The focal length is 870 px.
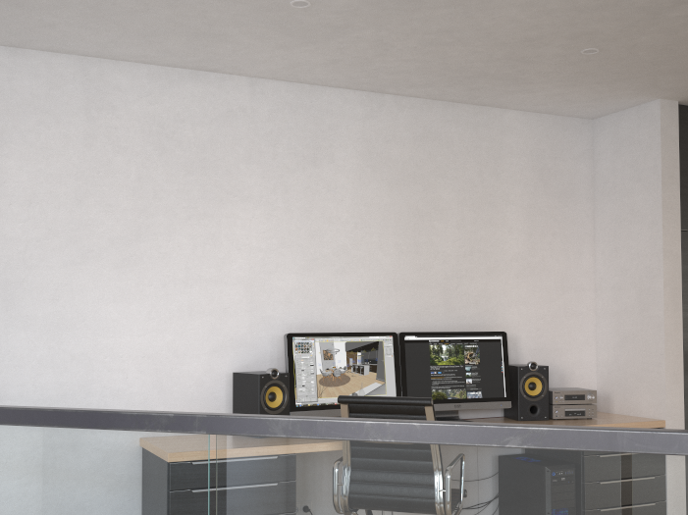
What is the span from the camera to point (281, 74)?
4.80 meters

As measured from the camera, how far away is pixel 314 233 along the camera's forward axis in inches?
195

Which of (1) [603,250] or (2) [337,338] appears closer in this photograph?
(2) [337,338]

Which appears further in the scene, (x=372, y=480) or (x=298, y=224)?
(x=298, y=224)

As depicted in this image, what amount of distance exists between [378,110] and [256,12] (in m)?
1.46

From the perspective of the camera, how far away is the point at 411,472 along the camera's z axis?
80.3 inches

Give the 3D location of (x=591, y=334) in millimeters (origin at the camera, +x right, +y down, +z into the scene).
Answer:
(1638, 514, 5753)

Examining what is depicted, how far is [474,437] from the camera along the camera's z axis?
1.97 metres

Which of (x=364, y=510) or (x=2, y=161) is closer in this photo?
(x=364, y=510)

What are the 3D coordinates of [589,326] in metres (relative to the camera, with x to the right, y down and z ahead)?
(1.62, 0.46, 5.75)

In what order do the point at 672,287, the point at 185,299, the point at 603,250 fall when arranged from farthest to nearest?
the point at 603,250 → the point at 672,287 → the point at 185,299

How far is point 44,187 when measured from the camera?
4.34 metres

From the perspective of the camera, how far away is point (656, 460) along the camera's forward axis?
1.86m

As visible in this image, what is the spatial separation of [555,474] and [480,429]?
192 millimetres

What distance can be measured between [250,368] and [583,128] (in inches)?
110

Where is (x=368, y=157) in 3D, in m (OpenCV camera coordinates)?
(0.14, -0.59, 5.13)

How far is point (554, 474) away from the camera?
6.33 ft

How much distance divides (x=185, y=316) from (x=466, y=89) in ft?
6.86

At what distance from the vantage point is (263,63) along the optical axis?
460 centimetres

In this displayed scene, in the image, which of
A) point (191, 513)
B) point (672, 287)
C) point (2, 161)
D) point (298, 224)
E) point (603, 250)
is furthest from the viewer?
point (603, 250)

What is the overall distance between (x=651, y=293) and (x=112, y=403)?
128 inches

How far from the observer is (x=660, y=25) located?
13.3 ft

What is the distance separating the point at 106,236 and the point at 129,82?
0.82 m
